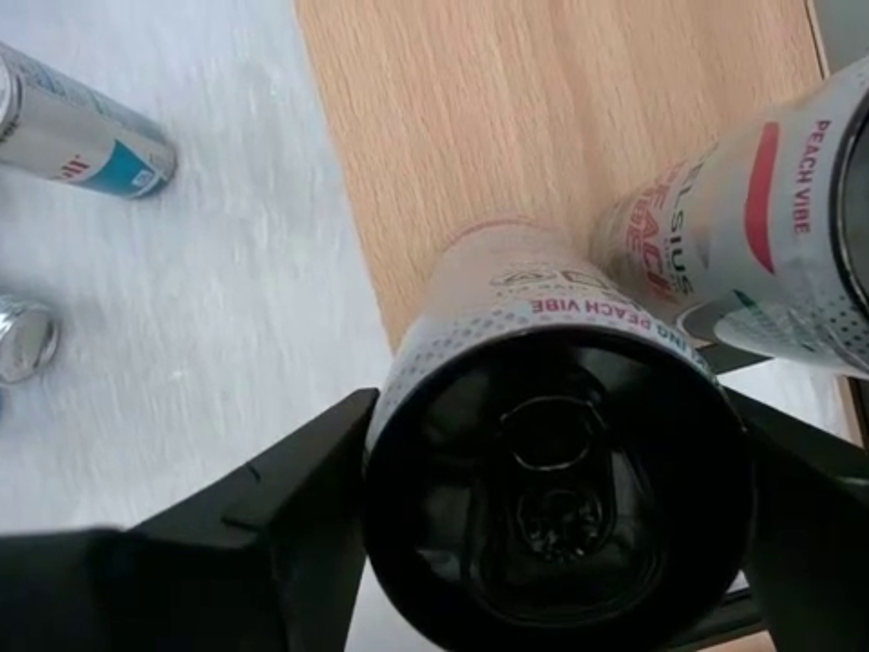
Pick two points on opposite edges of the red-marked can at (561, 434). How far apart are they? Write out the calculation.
Physical size ≈ 5.4 cm
Edges: (368, 434), (741, 434)
Size in the image = 741 − 368 = 373 px
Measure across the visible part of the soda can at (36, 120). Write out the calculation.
Physical size ≈ 4.7 cm
Edges: (25, 169), (49, 67)
Size in the image = √((49 − 25)² + (169 − 67)²) = 105 px
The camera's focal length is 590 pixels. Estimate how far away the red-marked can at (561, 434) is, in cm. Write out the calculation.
Distance from the camera = focal length × physical size / size in the image = 590 × 5.4 / 373 = 8.5 cm
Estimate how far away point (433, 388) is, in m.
0.083
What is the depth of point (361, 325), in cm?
37.9
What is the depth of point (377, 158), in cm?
22.6
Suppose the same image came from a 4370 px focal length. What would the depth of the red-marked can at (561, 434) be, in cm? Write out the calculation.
Distance from the camera = focal length × physical size / size in the image = 4370 × 5.4 / 373 = 63.3 cm
